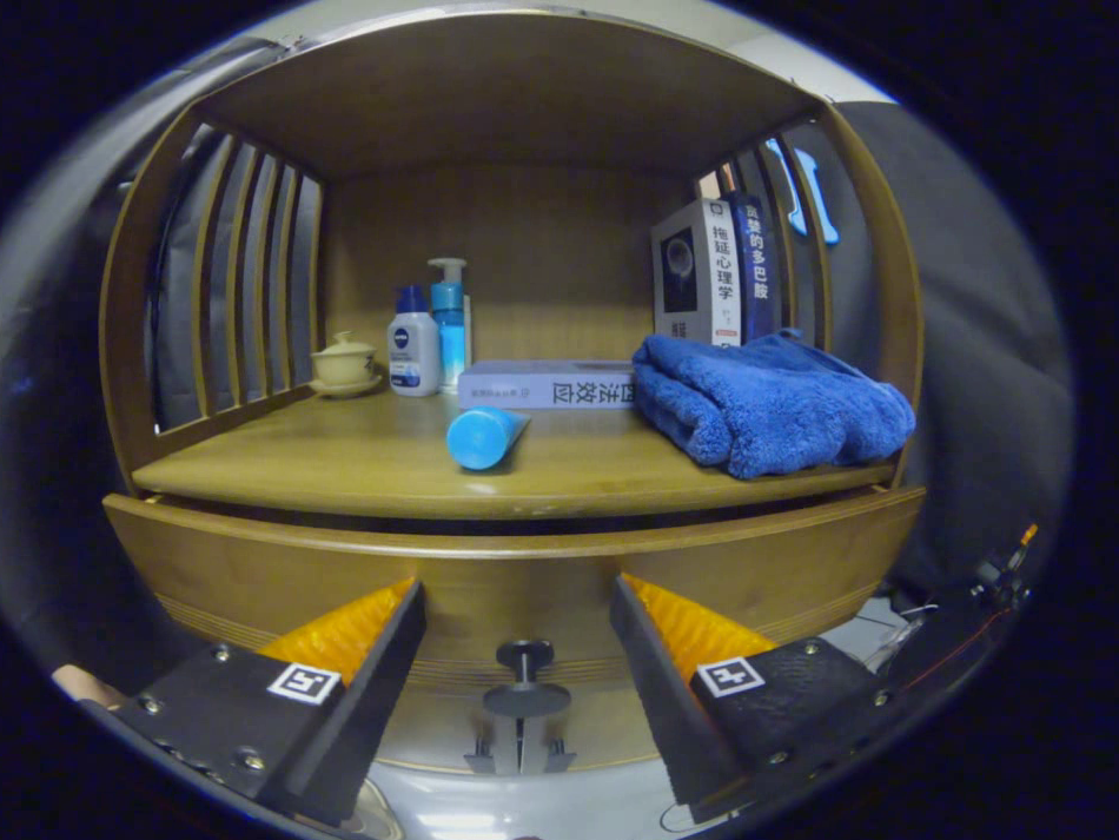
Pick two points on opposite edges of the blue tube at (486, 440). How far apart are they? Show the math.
Real size ≈ 3.5 cm
Opposite edges: (446, 430), (514, 447)
Size in the image = √((514 − 446)² + (447 − 430)²) = 70 px
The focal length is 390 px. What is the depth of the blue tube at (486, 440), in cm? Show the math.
Distance = focal length × real size / size in the image = 390 × 3.5 / 70 = 19.5 cm
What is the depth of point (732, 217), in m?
0.278
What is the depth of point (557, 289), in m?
0.461
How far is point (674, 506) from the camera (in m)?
0.170
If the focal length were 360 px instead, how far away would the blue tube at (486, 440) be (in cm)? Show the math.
Distance = focal length × real size / size in the image = 360 × 3.5 / 70 = 18.0 cm
